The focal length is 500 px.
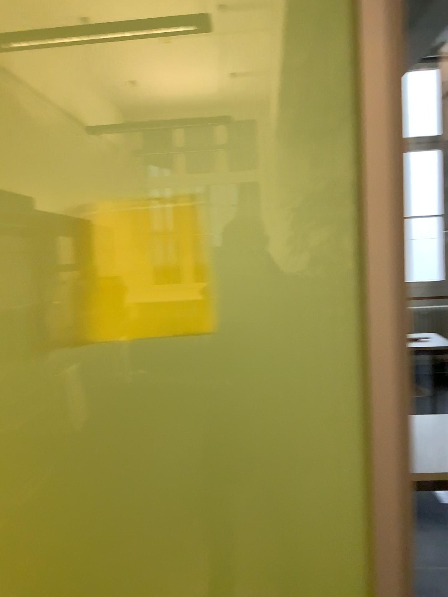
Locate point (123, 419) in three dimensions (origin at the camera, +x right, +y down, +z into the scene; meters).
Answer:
(-0.17, 0.21, 0.82)

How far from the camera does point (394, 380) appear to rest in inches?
29.7

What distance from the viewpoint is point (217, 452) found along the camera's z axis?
32.2 inches

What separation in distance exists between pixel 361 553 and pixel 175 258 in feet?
1.86

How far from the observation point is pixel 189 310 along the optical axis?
2.64 ft

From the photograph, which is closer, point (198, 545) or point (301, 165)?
point (301, 165)

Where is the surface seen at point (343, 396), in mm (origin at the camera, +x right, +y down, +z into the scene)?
(190, 166, 785)

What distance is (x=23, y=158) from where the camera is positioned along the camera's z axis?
796mm

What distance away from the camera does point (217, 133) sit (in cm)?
77

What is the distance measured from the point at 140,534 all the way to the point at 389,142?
748 millimetres

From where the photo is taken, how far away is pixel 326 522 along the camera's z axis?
0.81 metres

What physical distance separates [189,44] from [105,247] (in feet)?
1.13

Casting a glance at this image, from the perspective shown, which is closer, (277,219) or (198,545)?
(277,219)

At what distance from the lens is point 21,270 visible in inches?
31.7

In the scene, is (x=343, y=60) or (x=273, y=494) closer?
(x=343, y=60)

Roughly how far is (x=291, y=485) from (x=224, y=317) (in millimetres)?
296

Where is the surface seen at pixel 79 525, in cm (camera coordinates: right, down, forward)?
(-24, 40, 84)

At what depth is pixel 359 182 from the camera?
2.51 feet

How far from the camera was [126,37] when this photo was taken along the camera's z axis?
0.77 m

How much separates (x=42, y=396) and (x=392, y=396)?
57 centimetres

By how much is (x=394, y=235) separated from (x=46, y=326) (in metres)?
0.57
